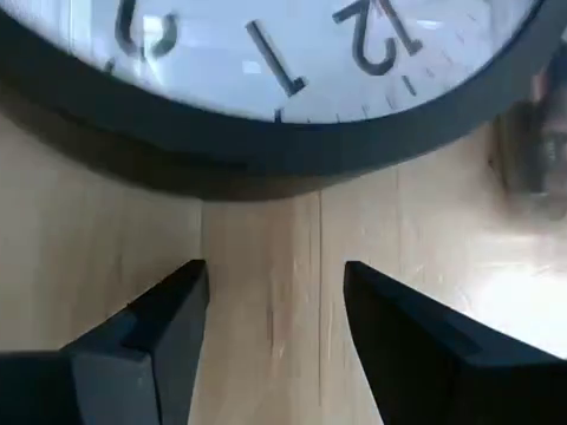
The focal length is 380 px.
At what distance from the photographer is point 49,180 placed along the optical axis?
9.0cm

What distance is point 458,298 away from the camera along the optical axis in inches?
5.13

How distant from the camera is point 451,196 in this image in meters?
0.132

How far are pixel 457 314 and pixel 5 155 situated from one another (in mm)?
106

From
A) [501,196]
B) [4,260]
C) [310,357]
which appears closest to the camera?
[4,260]

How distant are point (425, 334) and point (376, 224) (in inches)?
2.20

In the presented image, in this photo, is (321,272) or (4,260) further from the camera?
(321,272)

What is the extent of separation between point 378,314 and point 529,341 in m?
0.089

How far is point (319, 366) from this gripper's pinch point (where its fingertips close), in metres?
0.027

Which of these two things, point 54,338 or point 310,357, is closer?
point 54,338

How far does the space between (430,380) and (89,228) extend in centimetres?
8.2

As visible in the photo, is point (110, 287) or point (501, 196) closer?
point (110, 287)

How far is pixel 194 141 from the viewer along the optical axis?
7.8cm

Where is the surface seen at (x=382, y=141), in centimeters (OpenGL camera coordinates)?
(2.3, 1.7, -9.3)

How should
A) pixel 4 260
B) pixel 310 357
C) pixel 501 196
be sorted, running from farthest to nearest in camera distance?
pixel 501 196, pixel 310 357, pixel 4 260

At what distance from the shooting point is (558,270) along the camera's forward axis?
0.481 ft

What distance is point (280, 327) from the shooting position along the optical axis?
10.7cm

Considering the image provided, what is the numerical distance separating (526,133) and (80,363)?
6.19 inches

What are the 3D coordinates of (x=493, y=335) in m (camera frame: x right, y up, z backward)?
(0.035, -0.021, -0.068)

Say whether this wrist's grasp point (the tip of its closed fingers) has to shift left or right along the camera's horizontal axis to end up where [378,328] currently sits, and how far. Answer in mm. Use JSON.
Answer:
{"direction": "right", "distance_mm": 20}

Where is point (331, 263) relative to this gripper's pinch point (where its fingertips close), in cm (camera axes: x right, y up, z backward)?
(1.4, 0.4, -0.4)

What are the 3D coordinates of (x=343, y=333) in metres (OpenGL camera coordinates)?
(0.017, -0.035, -0.114)

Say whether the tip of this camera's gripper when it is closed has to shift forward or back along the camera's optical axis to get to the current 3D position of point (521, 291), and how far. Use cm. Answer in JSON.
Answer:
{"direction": "forward", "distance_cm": 3.0}

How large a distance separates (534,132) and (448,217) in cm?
4.8

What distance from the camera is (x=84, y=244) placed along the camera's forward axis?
0.092 meters

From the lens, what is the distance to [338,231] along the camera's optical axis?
0.380ft

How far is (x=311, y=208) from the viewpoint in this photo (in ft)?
0.374
